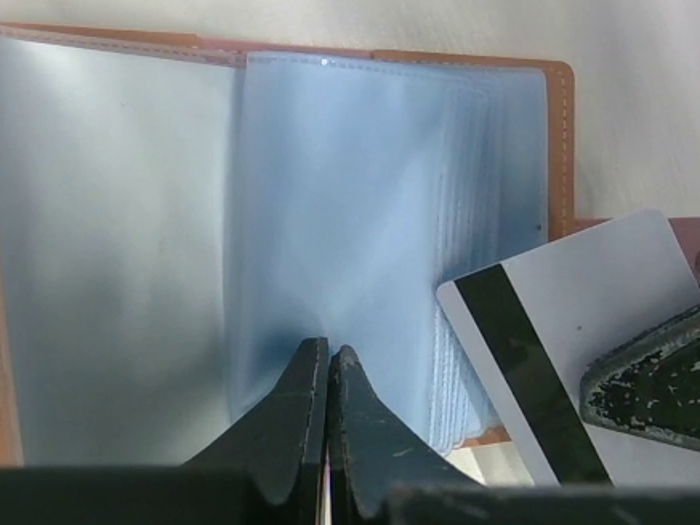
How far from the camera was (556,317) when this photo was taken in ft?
0.466

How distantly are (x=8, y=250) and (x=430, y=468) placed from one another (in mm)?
98

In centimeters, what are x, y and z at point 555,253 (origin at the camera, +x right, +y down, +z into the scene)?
(4.5, -0.2, 13.9)

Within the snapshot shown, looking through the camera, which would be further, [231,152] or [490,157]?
[490,157]

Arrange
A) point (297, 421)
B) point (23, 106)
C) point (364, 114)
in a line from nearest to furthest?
point (297, 421) < point (23, 106) < point (364, 114)

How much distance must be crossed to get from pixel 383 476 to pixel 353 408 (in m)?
0.027

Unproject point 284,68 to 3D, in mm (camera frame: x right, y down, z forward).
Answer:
(-14, -42, 137)

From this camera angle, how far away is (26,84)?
0.123 m

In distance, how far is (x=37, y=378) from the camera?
0.130 meters

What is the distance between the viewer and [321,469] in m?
0.082

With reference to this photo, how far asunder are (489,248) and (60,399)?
109 mm

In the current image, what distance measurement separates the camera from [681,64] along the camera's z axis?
0.190 meters

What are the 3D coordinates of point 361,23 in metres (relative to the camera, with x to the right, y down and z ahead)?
(0.003, -0.058, 0.154)

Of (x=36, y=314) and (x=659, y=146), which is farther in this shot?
(x=659, y=146)

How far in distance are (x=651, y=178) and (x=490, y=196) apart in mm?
61

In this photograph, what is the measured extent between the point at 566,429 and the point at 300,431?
83mm

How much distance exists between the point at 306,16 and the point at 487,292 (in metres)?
0.078

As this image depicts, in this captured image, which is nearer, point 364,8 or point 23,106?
point 23,106

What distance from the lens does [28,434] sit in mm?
130

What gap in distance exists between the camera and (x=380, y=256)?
150 millimetres

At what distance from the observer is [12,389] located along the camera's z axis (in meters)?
0.129

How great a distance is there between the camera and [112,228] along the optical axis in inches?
5.16

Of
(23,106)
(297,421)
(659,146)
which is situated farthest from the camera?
(659,146)
